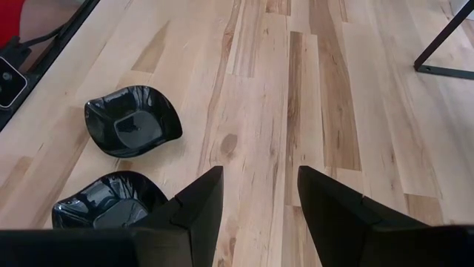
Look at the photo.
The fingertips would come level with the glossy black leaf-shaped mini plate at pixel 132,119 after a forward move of 17.0cm.
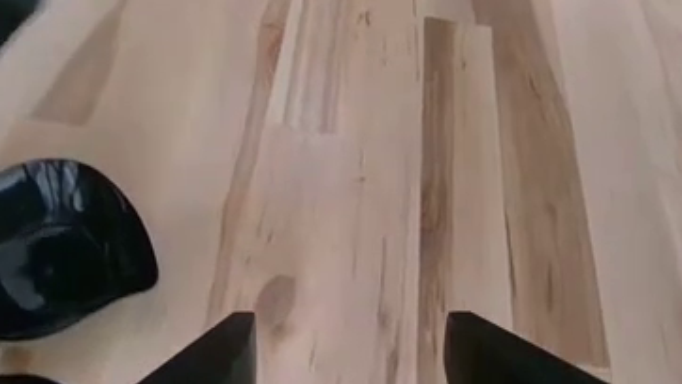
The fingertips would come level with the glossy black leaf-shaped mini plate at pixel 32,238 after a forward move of 16.6cm.
